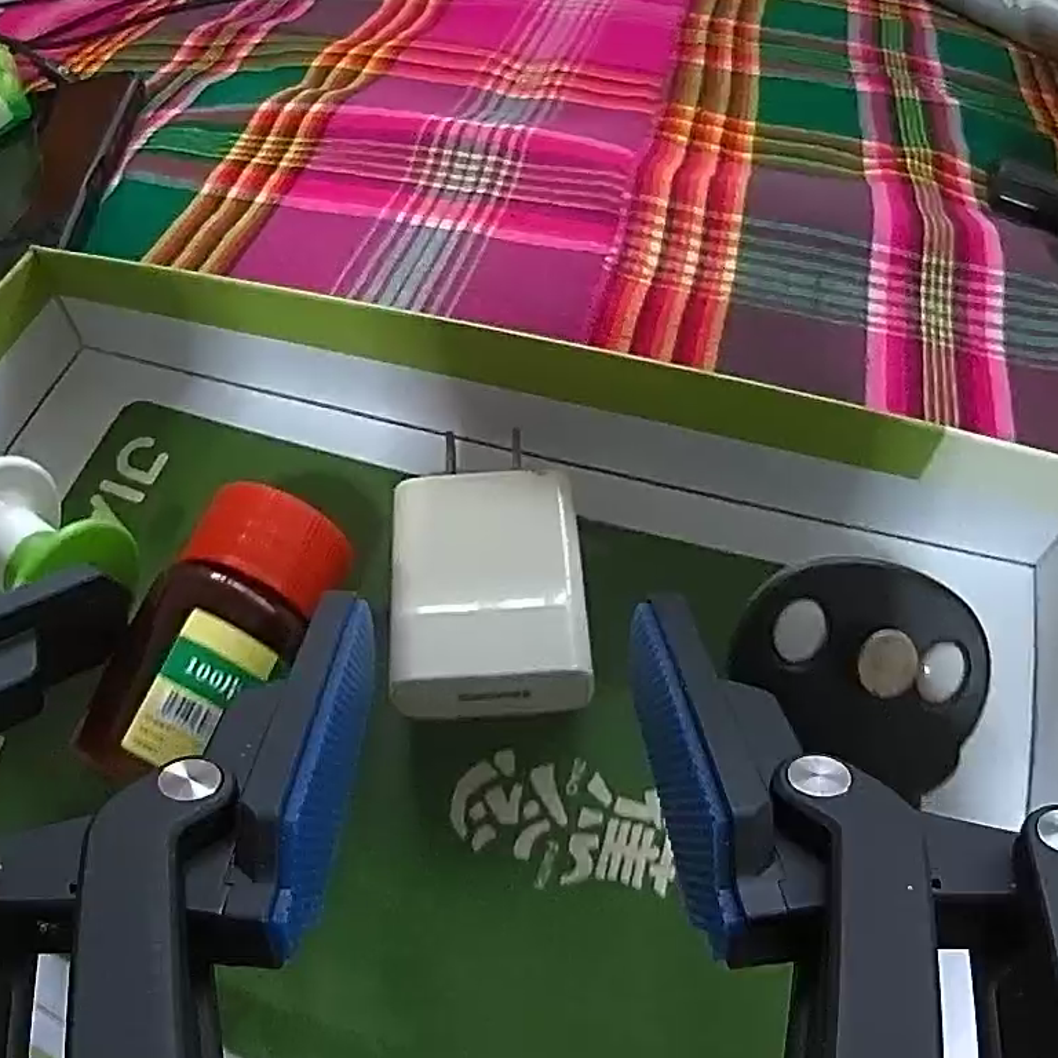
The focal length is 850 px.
Q1. Suppose the red cap at x=266, y=539 slid a tiny bit left within the picture. Would its on-screen distance from the white USB charger grow?
A1. yes

Q2. If you numbered the white-and-green spool and the white USB charger from left to right, which would get number 1: the white-and-green spool or the white USB charger?
A2. the white-and-green spool

Q3. In a per-half count of items, which half's total, right or left, does the red cap at x=266, y=539 add to?
A3. left

